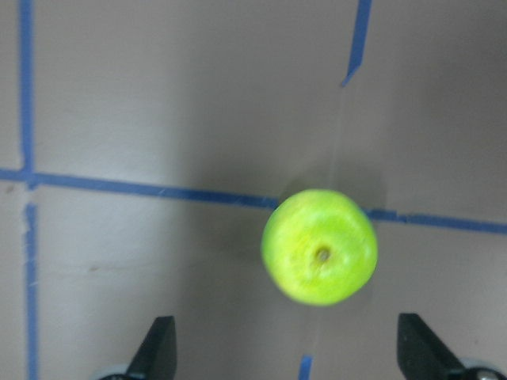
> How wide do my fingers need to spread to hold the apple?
7.6 centimeters
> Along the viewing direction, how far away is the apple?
23.7 centimeters
